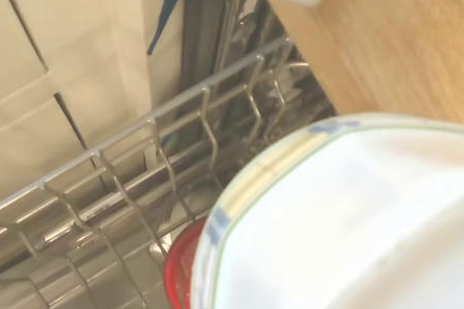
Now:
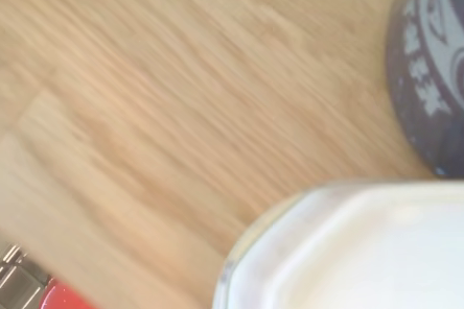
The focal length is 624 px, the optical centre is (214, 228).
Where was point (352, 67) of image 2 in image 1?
out of view
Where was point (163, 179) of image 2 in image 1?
out of view
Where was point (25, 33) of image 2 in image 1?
out of view
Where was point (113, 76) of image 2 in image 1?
out of view
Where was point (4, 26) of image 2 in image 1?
out of view
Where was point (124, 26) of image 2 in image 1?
out of view
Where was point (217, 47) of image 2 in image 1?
out of view
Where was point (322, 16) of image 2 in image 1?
out of view
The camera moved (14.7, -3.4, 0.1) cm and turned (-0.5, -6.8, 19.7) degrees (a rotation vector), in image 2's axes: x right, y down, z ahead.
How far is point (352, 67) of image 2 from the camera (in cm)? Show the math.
In image 1: out of view, so can't triangulate
Depth by eye ≈ 17.8 cm
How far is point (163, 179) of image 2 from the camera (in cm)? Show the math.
In image 1: out of view, so can't triangulate
Depth by eye ≈ 17.9 cm
